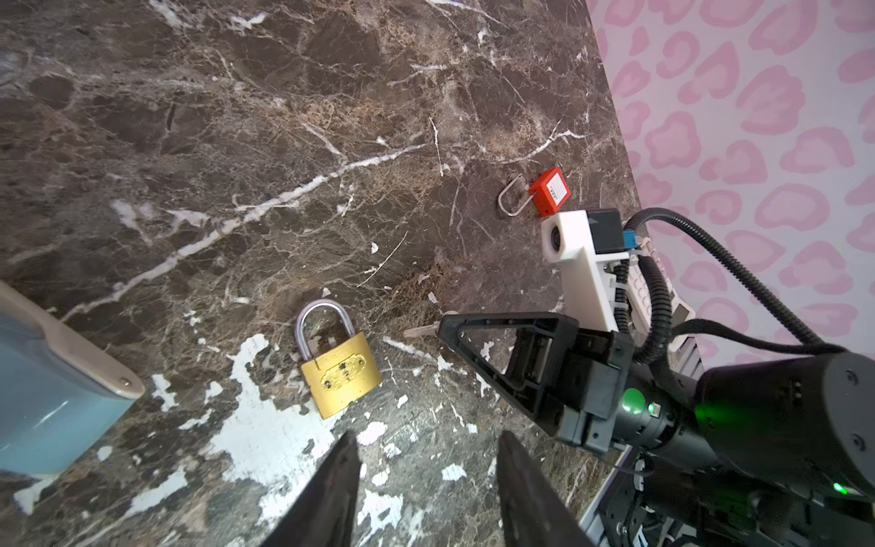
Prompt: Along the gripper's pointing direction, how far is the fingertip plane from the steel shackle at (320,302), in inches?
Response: Approx. 4.8 inches.

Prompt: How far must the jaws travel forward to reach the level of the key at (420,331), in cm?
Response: Approx. 15.3 centimetres.

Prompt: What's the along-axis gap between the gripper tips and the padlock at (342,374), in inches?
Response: Approx. 3.9 inches.

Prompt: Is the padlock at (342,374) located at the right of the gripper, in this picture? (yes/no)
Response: No.

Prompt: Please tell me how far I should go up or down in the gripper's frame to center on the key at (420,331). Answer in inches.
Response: 2.8 inches down.

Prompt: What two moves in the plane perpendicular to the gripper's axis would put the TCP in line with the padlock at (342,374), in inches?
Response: 2.2 inches to the left, then 2.6 inches down.

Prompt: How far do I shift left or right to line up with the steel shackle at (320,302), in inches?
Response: 2.8 inches to the left.

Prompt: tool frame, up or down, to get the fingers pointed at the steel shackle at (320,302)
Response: Down.

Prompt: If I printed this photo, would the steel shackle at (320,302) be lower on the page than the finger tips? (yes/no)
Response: No.

